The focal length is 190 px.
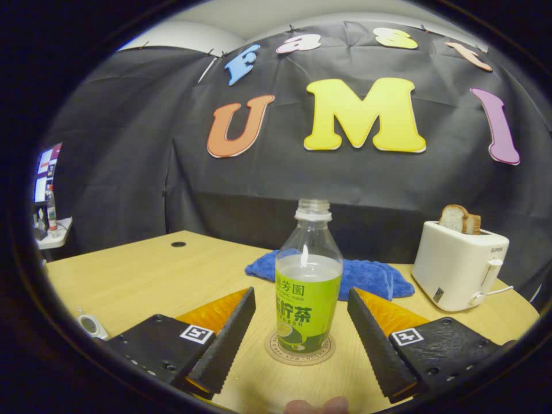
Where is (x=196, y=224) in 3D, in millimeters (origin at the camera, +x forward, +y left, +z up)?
(783, 364, -87)

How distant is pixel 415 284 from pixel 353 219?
0.25 metres

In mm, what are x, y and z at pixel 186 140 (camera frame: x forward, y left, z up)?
(819, 479, 389)

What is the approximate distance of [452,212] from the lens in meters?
0.24

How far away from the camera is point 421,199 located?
352 millimetres

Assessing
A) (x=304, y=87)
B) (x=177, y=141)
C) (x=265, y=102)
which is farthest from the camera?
(x=177, y=141)

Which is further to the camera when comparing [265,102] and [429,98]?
[265,102]

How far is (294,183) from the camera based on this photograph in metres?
0.53

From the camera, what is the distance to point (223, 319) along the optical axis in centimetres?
9.3

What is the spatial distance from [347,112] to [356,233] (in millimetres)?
407

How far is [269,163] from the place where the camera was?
581 mm

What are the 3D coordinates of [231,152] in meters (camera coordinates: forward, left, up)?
(0.667, 0.177, 0.235)

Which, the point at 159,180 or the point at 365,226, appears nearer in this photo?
the point at 365,226

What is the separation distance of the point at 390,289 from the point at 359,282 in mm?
68

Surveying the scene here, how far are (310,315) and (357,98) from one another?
620 millimetres

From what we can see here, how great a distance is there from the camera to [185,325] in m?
0.07

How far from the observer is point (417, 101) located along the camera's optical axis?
12.90 inches

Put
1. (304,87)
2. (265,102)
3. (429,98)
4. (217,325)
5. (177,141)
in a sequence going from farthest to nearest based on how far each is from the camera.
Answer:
(177,141), (265,102), (304,87), (429,98), (217,325)

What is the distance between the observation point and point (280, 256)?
0.15 metres

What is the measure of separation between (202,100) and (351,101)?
2.772 ft

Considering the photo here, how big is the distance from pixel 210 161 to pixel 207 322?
0.74 meters

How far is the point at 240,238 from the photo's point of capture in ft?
2.14

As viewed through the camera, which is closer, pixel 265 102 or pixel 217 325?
pixel 217 325
